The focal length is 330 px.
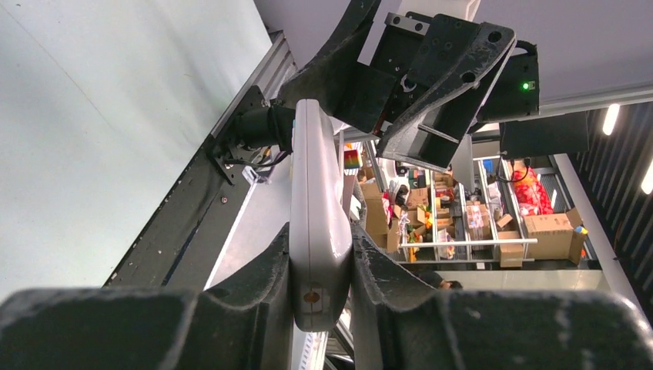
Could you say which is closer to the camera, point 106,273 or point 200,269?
point 106,273

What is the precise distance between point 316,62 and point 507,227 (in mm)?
4430

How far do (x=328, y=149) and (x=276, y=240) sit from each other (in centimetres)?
5.2

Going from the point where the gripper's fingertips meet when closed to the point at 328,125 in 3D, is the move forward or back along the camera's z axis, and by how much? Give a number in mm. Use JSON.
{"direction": "forward", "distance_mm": 31}

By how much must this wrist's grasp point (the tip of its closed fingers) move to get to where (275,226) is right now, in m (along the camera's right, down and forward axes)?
(-0.101, 0.059, 0.486)

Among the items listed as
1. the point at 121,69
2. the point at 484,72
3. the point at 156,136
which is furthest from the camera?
the point at 156,136

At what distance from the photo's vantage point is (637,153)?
3.254 m

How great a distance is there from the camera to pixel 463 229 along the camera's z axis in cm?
418.2

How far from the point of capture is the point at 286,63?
74.5 cm

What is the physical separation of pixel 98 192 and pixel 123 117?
88 mm

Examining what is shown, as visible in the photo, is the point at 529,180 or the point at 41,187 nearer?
the point at 41,187

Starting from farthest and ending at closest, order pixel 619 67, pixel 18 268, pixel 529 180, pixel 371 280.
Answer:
1. pixel 529 180
2. pixel 619 67
3. pixel 18 268
4. pixel 371 280

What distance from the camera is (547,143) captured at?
0.897m

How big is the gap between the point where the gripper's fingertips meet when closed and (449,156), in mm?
127

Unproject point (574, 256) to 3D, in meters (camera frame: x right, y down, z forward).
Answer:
(2.793, 0.806, 3.737)

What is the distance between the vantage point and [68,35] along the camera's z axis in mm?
312

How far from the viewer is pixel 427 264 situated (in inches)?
169.44

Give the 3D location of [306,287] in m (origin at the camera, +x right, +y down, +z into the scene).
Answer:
(-0.007, 0.032, 0.103)

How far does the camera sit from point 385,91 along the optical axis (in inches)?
10.38

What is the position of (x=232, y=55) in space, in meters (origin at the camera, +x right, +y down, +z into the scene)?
(-0.164, -0.221, 0.562)

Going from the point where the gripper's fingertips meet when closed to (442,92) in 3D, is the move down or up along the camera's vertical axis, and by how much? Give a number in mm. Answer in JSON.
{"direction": "up", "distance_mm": 76}

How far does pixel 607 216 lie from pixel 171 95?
481.3cm

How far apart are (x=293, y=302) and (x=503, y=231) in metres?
4.476

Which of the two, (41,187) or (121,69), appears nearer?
(41,187)

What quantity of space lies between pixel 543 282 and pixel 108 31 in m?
4.606

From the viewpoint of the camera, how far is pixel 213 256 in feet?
1.524

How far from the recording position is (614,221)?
366.9 centimetres
